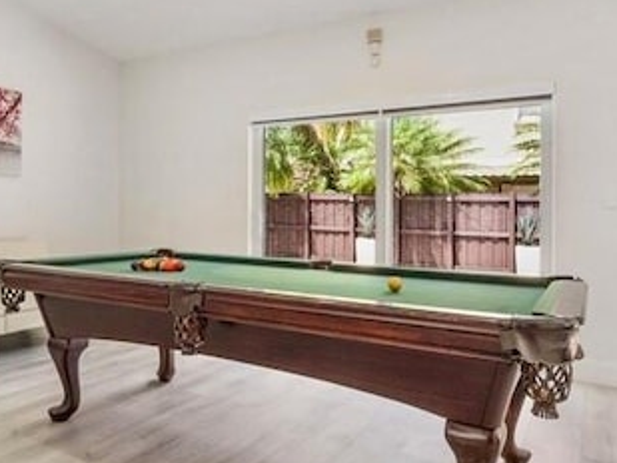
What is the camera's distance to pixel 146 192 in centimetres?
564

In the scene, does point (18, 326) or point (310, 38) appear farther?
point (310, 38)

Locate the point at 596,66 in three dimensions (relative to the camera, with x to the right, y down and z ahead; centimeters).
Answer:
(182, -109, 399)

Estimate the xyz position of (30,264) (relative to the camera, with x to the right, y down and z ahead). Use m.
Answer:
(-1.42, 0.17, 2.67)

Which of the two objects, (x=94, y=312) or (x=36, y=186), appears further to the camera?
(x=36, y=186)

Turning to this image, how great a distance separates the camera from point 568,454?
9.49 ft

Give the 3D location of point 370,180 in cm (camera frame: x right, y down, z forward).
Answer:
(47, -43, 476)

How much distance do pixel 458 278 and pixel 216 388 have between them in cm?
163

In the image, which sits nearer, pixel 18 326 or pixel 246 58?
pixel 18 326

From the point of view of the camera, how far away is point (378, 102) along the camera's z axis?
4.57 m

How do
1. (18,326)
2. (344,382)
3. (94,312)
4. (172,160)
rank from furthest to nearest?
(172,160) → (18,326) → (94,312) → (344,382)

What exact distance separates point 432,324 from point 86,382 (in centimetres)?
252

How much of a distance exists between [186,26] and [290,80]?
109cm

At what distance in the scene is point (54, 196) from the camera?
5.03 metres

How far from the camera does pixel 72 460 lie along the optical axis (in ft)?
7.82

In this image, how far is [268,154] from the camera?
17.0 feet

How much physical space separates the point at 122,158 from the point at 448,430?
479cm

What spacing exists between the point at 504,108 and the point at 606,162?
0.73m

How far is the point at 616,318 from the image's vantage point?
4030mm

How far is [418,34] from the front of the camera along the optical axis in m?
4.42

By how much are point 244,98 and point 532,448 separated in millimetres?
3537

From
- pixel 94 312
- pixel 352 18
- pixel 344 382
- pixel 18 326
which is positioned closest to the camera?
pixel 344 382

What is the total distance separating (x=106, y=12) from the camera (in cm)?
472
